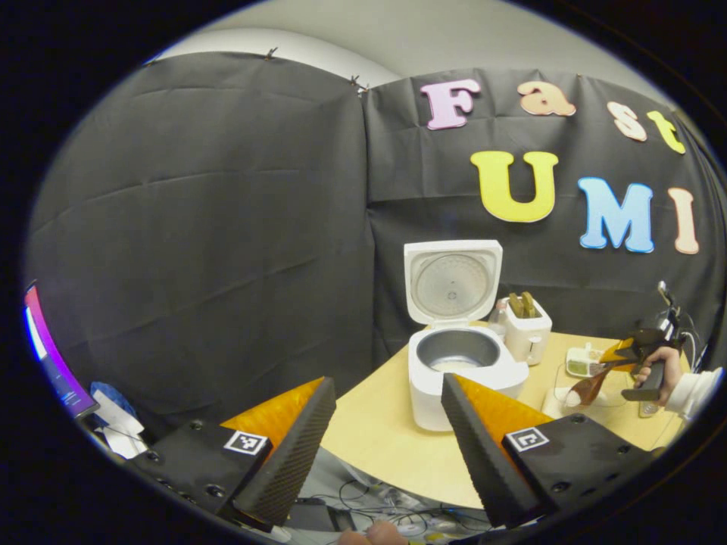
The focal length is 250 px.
The straight-line distance between the surface at (190, 223) and the surface at (544, 186) is 1248 mm.
The estimated depth of the surface at (340, 431) from the camera is 485 mm.
Relative to the camera, the surface at (190, 223) sits at a depth of 574 mm.
Seen from the camera, the surface at (475, 102) lies at a depth of 763 mm.
The picture puts the surface at (544, 186) at a depth of 693 mm.
The z-distance from the camera to the surface at (259, 126) is 692 mm.
Of the two, the surface at (450, 283) and the surface at (500, 402), the one nearest the camera is the surface at (500, 402).
